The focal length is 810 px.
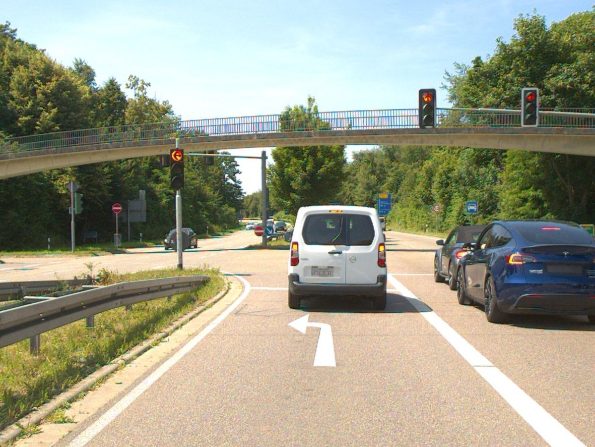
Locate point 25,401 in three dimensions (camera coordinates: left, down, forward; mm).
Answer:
(2202, 1374, 6575)

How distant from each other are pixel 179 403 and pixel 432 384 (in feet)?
8.25

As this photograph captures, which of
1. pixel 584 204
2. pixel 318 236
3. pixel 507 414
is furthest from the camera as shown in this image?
pixel 584 204

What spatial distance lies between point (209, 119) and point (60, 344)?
3867 cm

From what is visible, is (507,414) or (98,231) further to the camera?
(98,231)

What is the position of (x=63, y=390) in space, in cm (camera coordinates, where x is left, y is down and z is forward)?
(205, 139, 712)

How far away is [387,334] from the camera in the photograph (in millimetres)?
11297

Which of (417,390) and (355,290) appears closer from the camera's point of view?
(417,390)

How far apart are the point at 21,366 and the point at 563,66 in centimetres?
4167

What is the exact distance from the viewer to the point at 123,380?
794cm

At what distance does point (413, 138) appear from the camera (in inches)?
1739

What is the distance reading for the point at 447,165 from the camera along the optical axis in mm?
78604

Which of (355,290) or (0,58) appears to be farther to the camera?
(0,58)

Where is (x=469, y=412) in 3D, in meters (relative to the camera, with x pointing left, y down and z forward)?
(-1.44, 1.50, 6.80)

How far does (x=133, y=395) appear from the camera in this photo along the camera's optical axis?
7.22 m

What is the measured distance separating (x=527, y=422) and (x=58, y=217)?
70.9 m

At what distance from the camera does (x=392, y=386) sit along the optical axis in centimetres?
769

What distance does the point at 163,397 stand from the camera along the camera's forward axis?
710 centimetres

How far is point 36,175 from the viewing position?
206ft

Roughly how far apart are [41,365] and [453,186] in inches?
2535

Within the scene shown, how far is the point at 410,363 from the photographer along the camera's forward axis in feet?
29.5

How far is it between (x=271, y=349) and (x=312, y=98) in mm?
58692

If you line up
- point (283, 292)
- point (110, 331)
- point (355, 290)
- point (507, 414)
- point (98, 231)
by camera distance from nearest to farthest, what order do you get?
point (507, 414) < point (110, 331) < point (355, 290) < point (283, 292) < point (98, 231)
